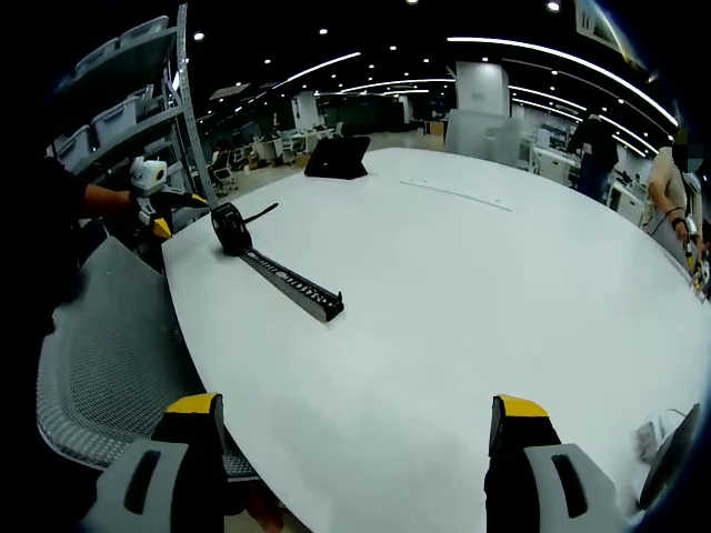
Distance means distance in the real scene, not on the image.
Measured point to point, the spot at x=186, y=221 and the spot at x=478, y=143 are 1.64m apart.
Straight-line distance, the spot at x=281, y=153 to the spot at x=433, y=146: 2.99m.
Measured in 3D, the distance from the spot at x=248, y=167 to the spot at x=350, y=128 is 2.78m.
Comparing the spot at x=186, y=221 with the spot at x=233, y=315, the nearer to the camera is the spot at x=233, y=315.
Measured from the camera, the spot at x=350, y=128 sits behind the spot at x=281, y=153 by 1.16m.
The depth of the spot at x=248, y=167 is 4.35m.
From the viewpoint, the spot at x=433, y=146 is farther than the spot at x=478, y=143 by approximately 2.78m.
